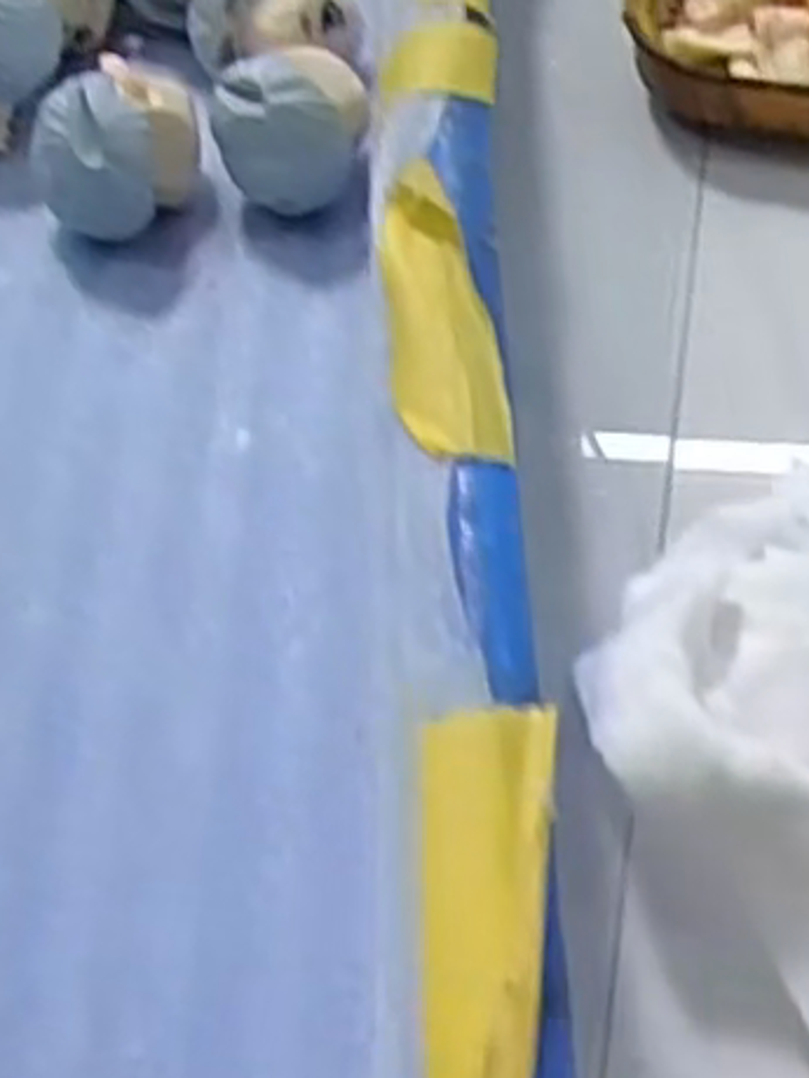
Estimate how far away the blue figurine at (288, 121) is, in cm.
23.4
